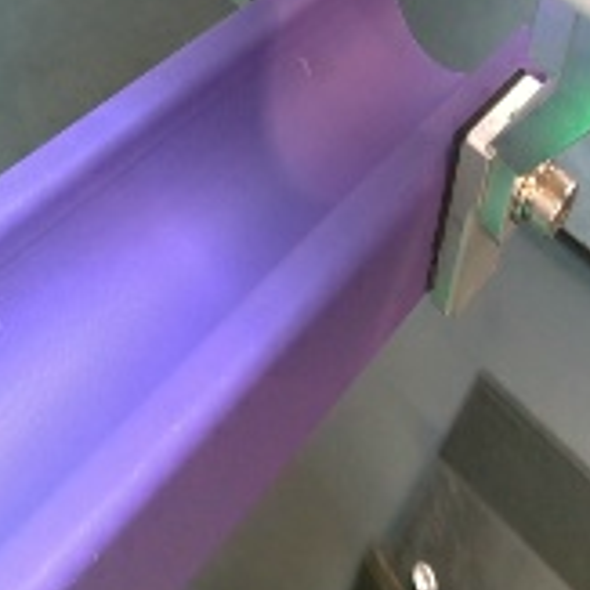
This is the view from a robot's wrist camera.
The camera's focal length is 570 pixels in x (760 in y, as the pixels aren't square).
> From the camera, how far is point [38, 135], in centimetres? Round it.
31
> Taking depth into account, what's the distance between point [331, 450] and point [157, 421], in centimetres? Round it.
21
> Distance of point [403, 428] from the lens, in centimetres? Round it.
30
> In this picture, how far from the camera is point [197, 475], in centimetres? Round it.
10
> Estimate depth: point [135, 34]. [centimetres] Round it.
34
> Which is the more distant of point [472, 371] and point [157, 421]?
point [472, 371]
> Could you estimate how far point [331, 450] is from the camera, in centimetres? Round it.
29
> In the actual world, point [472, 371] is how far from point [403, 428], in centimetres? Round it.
5
